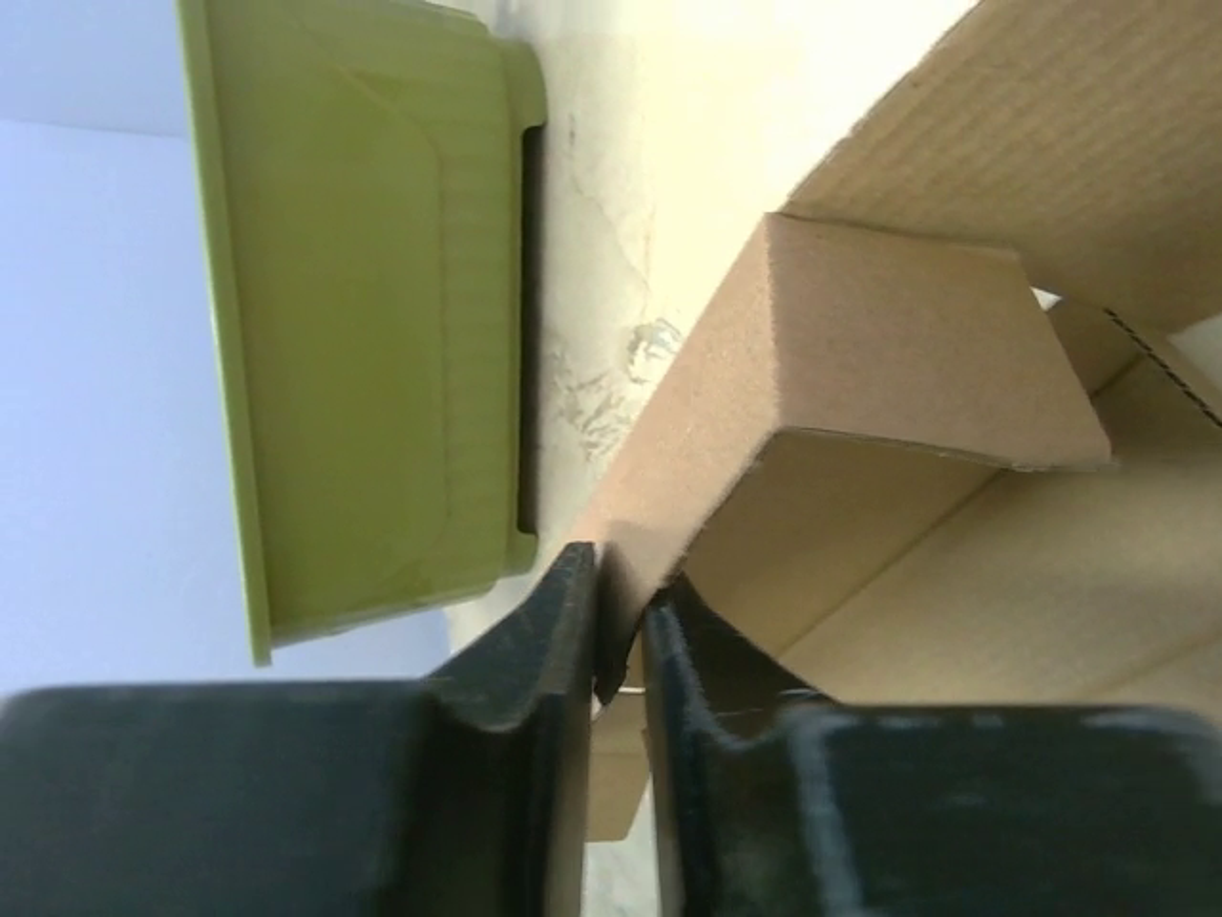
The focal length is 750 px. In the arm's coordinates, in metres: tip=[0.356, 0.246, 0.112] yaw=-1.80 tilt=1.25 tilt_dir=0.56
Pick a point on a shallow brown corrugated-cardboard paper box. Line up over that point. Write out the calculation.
Shallow brown corrugated-cardboard paper box: pixel (944, 491)
Spot straight below the gripper: (888, 527)
Gap right in the image ~ 0.007 m
Gap up in the image ~ 0.009 m
Image right, in the arm's axes = (cos(yaw), sin(yaw)) = (cos(-1.80), sin(-1.80)) = (-0.227, -0.974)
Image up, in the arm's axes = (-sin(yaw), cos(yaw)) = (0.974, -0.227)
Move = gap right * image right + gap up * image up = 0.007 * (-0.227, -0.974) + 0.009 * (0.974, -0.227) = (0.007, -0.009) m
Goal = tip + move = (0.356, 0.246) + (0.007, -0.009) = (0.363, 0.237) m
Distance to move = sqrt(0.007**2 + (-0.009)**2) = 0.011 m
Lined up before moving (within 0.02 m)? 0.011 < 0.02, so yes
